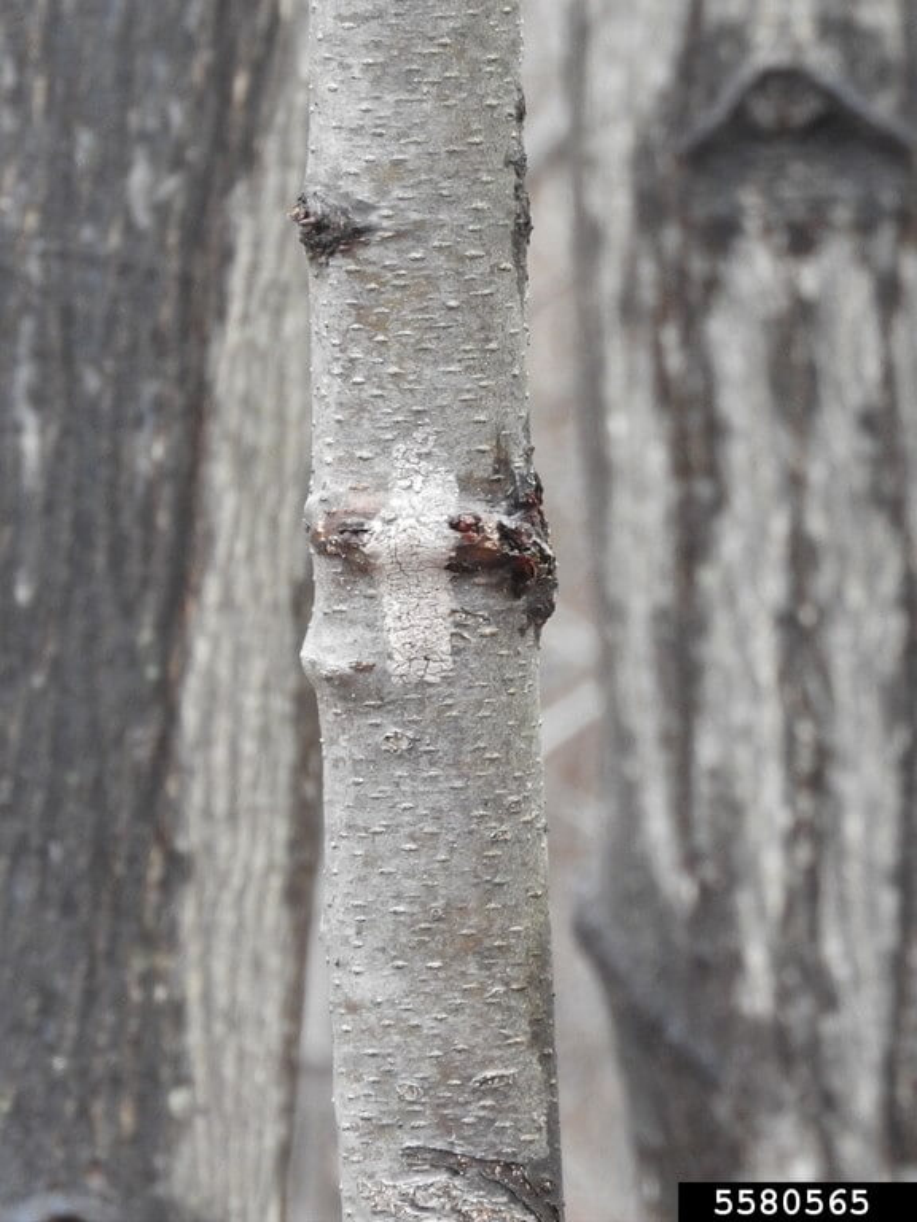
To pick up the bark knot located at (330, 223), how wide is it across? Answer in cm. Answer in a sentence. The bark knot located at (330, 223) is approximately 1.2 cm in width.
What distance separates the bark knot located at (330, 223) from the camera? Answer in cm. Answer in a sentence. The distance from the camera to the bark knot located at (330, 223) comes out to 35.4 cm.
